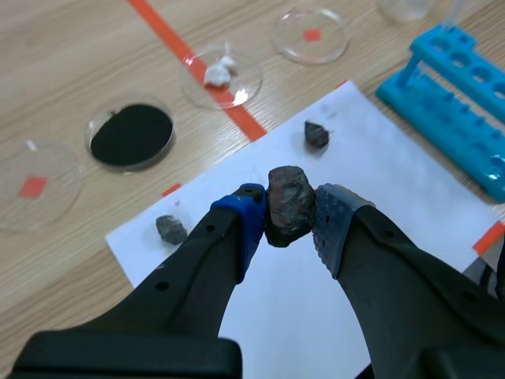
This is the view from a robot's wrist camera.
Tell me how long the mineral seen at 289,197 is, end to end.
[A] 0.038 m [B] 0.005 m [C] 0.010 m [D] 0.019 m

A

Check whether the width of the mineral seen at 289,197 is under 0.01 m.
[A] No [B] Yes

A

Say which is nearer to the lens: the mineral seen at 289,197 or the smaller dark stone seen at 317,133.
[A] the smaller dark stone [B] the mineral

B

